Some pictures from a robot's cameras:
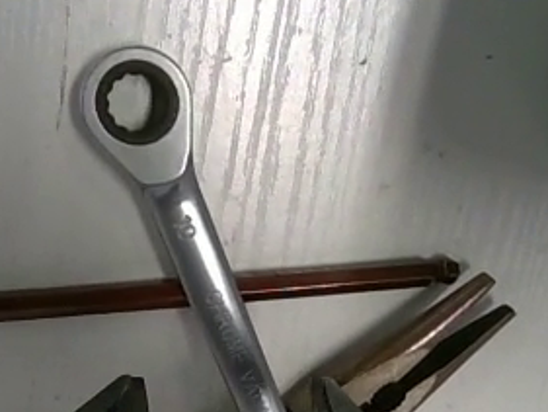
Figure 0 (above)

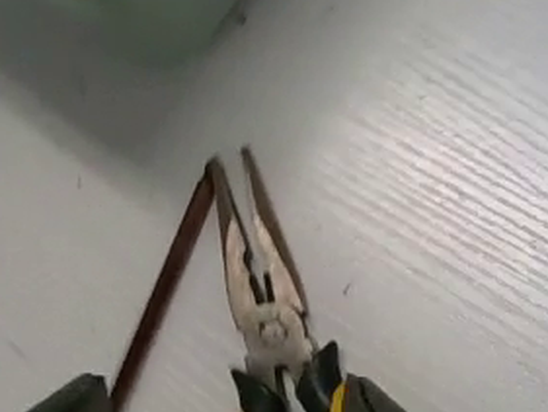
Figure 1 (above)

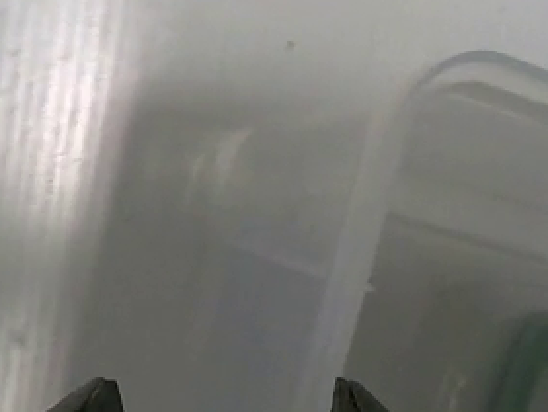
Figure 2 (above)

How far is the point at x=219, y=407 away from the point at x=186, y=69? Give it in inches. 4.3 in
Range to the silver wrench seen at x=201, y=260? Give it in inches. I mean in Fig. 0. 6.4 in
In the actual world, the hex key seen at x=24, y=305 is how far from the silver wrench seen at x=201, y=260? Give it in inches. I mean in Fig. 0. 1.5 in
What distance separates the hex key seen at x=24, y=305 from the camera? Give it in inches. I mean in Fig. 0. 6.3 in
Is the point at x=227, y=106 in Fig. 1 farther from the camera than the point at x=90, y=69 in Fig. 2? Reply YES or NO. YES
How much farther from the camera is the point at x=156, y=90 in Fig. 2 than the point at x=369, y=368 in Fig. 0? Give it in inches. 2.2 in
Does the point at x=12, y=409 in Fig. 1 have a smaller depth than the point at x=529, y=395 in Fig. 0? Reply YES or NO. NO
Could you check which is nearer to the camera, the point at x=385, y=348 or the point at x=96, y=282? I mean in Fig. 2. The point at x=96, y=282
